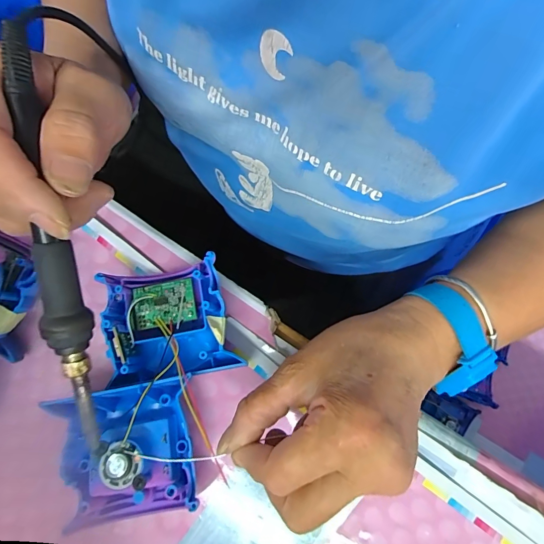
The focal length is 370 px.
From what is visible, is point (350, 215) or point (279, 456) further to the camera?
point (350, 215)

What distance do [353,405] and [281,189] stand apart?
5.82 inches

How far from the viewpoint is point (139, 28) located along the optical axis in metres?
0.224

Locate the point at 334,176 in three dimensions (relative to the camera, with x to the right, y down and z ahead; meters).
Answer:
(0.036, -0.055, 0.212)

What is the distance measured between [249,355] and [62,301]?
13.6cm

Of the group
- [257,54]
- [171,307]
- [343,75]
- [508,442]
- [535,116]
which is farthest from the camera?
[508,442]

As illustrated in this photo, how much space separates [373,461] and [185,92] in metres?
0.237

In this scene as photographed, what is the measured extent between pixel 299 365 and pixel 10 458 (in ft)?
0.752

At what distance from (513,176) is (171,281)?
218mm

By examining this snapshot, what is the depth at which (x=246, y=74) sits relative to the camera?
206mm

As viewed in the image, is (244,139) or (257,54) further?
(244,139)

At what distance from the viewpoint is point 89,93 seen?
6.84 inches

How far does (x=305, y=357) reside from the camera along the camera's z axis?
20.9cm

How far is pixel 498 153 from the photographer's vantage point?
167 mm

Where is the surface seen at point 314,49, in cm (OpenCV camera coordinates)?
(2.0, -10.3, 17.0)

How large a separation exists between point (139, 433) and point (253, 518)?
0.097 m

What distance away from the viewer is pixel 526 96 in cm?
14.0

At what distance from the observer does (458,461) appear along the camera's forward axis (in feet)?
0.833

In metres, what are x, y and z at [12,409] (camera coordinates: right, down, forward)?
(-0.188, 0.100, 0.276)

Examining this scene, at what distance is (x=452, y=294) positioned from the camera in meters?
0.232

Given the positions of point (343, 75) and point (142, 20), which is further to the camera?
point (142, 20)

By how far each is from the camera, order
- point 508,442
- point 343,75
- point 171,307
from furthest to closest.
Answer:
1. point 508,442
2. point 171,307
3. point 343,75

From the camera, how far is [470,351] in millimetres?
220
